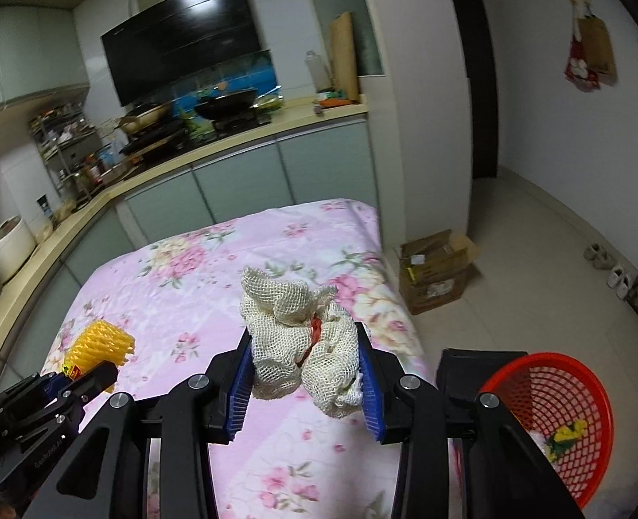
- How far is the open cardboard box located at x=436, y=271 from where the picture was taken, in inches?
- Looks like 38.3 inches.
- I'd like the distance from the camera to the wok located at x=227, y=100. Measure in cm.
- 98.8 centimetres or so.
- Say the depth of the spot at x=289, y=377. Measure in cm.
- The depth is 10.0 centimetres.
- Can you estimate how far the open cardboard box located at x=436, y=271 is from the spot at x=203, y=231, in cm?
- About 82.3 centimetres apart.
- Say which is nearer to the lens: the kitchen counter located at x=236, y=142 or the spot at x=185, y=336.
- The spot at x=185, y=336, by the look of it.
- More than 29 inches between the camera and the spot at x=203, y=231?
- No
